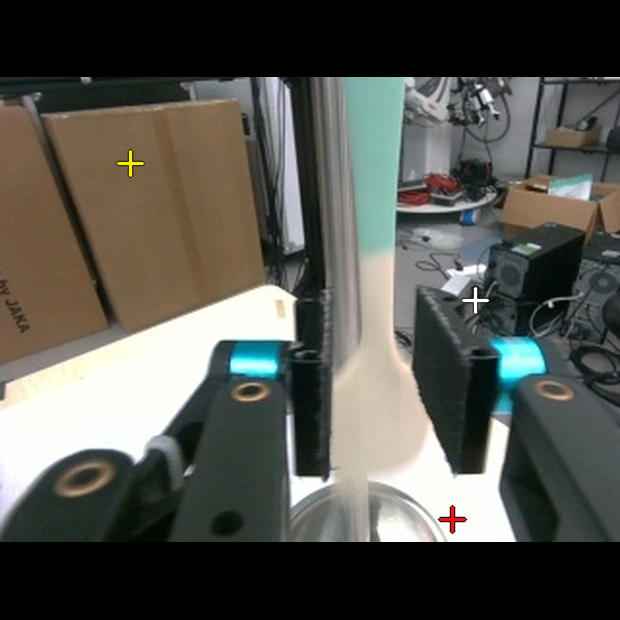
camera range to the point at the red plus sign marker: 0.35 meters
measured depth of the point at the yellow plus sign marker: 1.71 meters
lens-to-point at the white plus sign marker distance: 1.81 meters
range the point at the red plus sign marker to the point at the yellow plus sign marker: 1.77 meters
